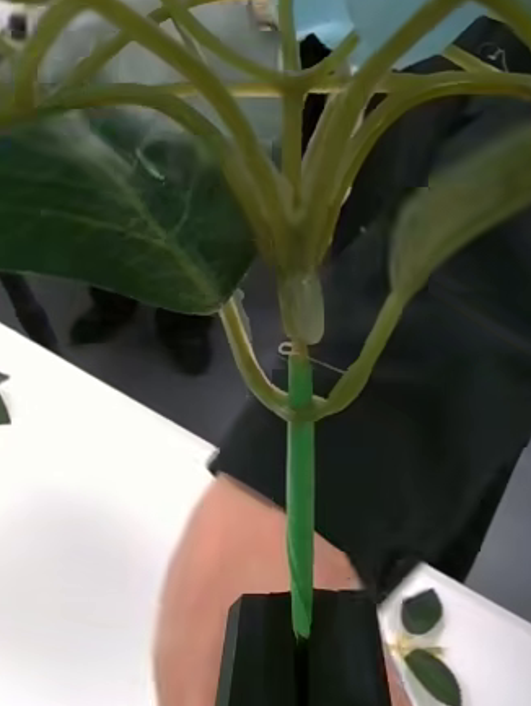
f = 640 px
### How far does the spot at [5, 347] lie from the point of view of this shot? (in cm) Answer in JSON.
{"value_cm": 71.4}

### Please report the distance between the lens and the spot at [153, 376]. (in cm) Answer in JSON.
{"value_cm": 186.9}

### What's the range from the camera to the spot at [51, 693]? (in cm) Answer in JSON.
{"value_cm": 42.6}

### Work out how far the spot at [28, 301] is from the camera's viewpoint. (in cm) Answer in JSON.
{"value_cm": 119.9}

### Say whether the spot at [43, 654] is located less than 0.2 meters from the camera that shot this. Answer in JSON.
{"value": false}

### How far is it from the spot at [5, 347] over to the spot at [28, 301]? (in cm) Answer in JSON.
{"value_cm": 51.6}

